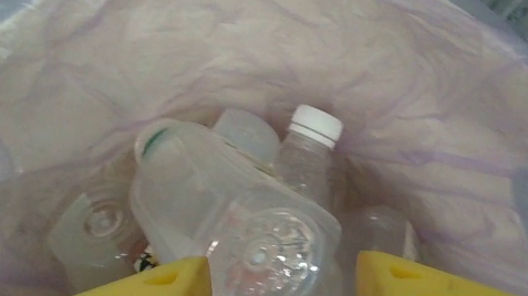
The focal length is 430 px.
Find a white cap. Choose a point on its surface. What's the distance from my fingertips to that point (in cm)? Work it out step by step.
Where the fingertips would meet: pixel (285, 275), depth ~ 9.3 cm
White cap: pixel (312, 123), depth ~ 25.9 cm
Forward = object depth - fingertip depth = 25.9 - 9.3 = 16.6 cm
Right of the fingertips ~ 1.8 cm
Down from the fingertips ~ -2.9 cm
Distance = sqrt(forward**2 + right**2 + down**2) = sqrt(16.6**2 + 1.8**2 + (-2.9)**2) = 16.9 cm
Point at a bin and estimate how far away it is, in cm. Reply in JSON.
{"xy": [265, 9], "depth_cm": 22.1}
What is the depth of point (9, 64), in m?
0.167
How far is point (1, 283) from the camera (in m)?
0.201
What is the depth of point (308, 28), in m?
0.230
